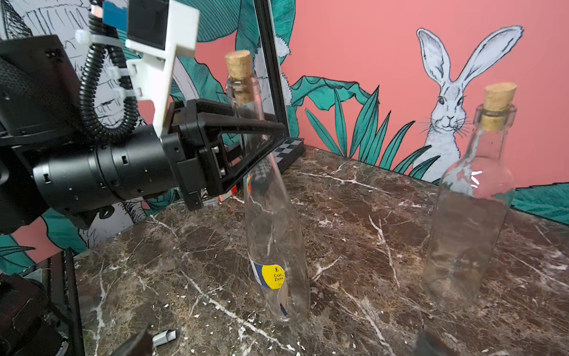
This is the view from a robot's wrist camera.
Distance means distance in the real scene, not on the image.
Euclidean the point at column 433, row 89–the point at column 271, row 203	472 mm.
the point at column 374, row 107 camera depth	668 mm.
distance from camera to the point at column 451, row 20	487 mm.
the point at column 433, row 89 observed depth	550 mm.
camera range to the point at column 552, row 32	402 mm.
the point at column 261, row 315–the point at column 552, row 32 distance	592 mm.
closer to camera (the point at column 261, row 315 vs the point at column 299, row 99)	The point at column 261, row 315.
